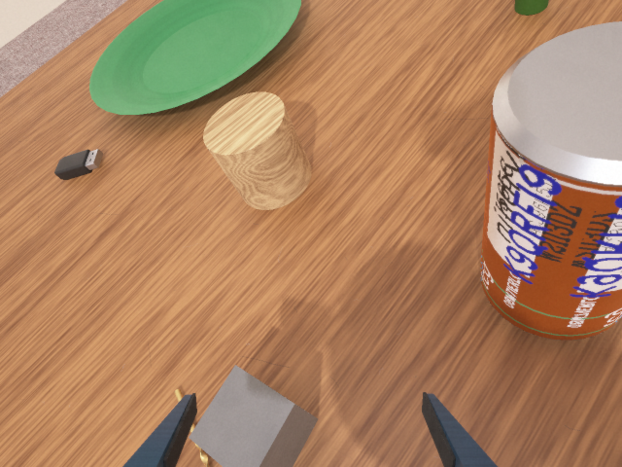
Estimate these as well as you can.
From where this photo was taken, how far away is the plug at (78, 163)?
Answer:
Relative to the camera, the plug at (78, 163) sits at a depth of 38 cm.
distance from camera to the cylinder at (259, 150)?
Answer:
Looking through the camera, the cylinder at (259, 150) is about 25 cm away.
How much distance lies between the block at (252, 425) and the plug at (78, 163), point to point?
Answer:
The Euclidean distance from the block at (252, 425) to the plug at (78, 163) measures 32 cm.
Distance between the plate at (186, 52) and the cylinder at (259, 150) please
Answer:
distance from the plate at (186, 52) to the cylinder at (259, 150) is roughly 29 cm
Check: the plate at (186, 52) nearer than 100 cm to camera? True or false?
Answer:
true
